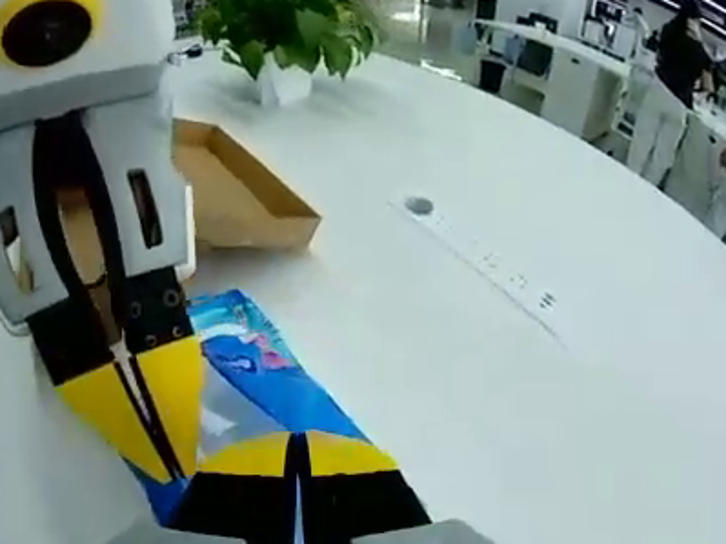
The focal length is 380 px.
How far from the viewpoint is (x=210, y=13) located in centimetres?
60.5

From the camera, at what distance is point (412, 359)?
1.113 feet

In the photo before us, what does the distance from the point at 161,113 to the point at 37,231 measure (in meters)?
0.053

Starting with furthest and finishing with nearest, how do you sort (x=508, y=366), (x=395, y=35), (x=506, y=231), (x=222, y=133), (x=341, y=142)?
(x=395, y=35)
(x=341, y=142)
(x=222, y=133)
(x=506, y=231)
(x=508, y=366)

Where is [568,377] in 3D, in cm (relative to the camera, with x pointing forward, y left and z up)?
(33.4, -20.9, -10.3)

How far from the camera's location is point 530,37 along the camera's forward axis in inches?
101.68

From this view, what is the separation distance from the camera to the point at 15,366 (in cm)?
26.6

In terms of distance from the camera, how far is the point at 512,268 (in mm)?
438

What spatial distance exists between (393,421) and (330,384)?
0.205ft

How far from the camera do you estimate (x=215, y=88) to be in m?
0.840

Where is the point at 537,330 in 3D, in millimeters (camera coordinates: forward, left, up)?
(373, -186, -61)

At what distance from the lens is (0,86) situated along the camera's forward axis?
0.049m

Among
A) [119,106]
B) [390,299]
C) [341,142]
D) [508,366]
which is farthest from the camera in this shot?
[341,142]

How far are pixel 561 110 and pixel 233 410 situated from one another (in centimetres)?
319.1

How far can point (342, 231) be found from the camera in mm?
459

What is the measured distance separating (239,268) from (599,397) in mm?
405

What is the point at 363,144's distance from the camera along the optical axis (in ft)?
2.063

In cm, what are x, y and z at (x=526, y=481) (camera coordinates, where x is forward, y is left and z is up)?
(26.1, -14.1, -16.8)

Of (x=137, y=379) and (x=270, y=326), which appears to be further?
(x=270, y=326)

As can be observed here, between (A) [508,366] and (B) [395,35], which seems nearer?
(A) [508,366]

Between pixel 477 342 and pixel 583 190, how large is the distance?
433mm

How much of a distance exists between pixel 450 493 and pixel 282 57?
27.24 inches

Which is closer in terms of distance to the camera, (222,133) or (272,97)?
(222,133)
